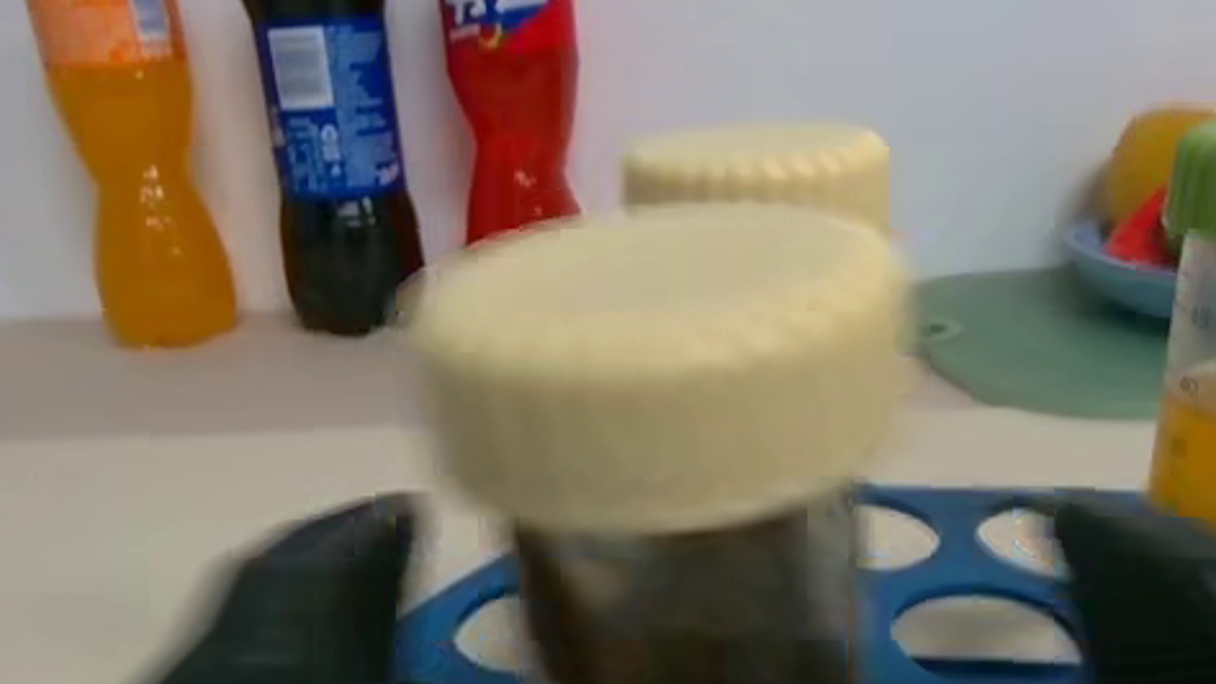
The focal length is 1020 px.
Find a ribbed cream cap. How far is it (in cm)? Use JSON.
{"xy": [661, 369], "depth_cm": 5.8}
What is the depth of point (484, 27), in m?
0.45
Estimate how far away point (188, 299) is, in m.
0.49
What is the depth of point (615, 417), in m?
0.06
